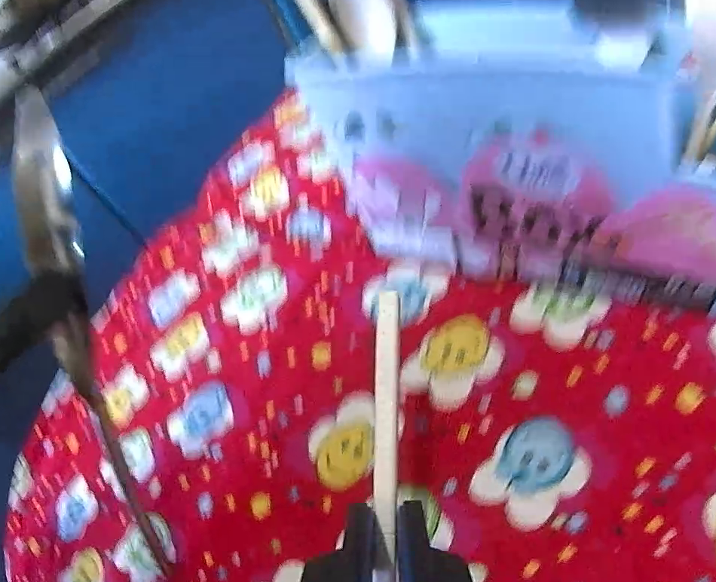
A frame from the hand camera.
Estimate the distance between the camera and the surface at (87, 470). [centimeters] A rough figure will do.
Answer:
Around 23 cm.
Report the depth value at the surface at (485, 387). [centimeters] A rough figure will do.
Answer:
Around 18 cm.
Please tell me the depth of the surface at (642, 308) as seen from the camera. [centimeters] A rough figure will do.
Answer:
Around 17 cm.
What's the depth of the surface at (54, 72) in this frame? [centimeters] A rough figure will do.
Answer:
Around 51 cm.
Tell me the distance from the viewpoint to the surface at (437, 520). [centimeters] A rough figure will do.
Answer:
Around 15 cm.
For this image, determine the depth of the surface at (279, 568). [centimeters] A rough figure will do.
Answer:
Around 16 cm.
